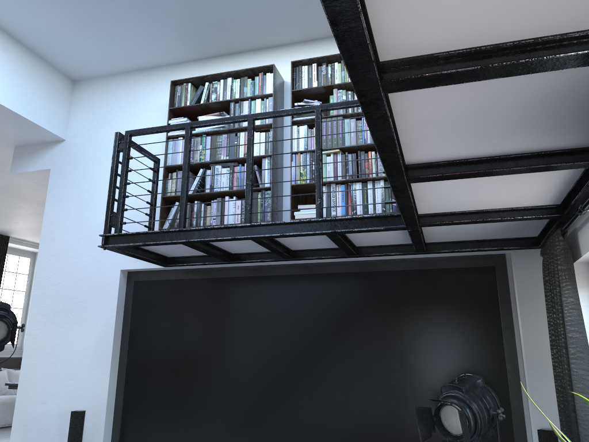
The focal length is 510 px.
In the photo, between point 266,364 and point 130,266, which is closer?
point 266,364

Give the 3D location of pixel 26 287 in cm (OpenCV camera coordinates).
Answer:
(-553, 179, 1051)

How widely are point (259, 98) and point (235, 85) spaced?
30 cm

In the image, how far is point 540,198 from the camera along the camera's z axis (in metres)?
2.81

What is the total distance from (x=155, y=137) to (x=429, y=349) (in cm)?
320

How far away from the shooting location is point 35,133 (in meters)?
5.22

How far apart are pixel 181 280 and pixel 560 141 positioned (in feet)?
11.4

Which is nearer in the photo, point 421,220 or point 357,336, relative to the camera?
point 421,220

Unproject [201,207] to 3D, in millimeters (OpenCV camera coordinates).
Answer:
(-802, 59, 4376)

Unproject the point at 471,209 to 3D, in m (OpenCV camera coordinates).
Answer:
(1.05, 0.05, 3.02)

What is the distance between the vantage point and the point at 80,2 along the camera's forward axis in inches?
170

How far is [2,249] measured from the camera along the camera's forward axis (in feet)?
31.6

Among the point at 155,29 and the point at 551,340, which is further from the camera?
the point at 155,29

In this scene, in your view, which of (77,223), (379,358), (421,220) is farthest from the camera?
(77,223)

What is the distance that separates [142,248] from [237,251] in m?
0.78

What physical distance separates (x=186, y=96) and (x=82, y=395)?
2.84 m

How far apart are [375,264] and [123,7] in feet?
10.0

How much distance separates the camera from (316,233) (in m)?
3.31

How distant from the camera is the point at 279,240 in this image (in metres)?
3.88

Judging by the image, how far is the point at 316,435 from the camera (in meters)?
3.95

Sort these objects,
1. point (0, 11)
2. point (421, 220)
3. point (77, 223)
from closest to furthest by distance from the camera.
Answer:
point (421, 220)
point (0, 11)
point (77, 223)

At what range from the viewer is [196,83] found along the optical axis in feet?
15.9

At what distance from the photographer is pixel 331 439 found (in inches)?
154
